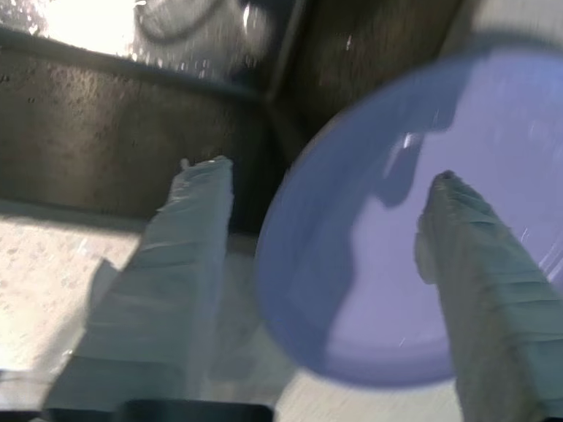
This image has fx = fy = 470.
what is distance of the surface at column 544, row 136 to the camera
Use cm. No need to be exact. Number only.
22

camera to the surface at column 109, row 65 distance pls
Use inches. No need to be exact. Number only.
16

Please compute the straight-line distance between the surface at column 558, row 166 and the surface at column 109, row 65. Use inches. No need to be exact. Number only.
14

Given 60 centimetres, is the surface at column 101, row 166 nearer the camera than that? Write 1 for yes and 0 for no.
1

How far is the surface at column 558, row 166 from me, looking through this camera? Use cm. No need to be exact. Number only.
23

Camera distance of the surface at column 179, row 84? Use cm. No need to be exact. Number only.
42

